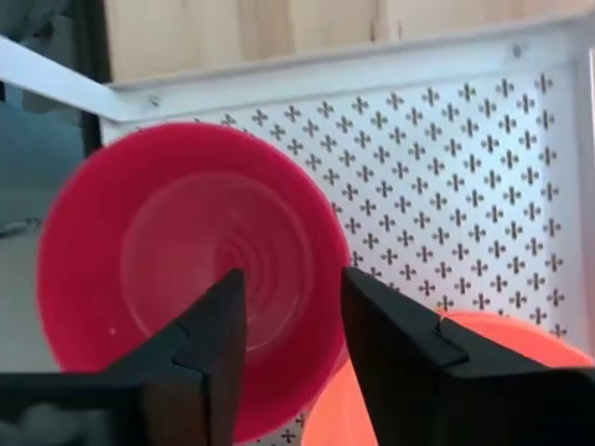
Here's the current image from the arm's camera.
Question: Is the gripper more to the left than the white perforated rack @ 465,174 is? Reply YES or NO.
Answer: YES

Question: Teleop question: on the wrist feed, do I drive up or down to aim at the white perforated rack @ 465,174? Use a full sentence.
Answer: In the camera picture, the vertical way to aim at the white perforated rack @ 465,174 is up.

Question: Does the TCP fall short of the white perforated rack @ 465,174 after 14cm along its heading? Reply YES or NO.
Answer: NO

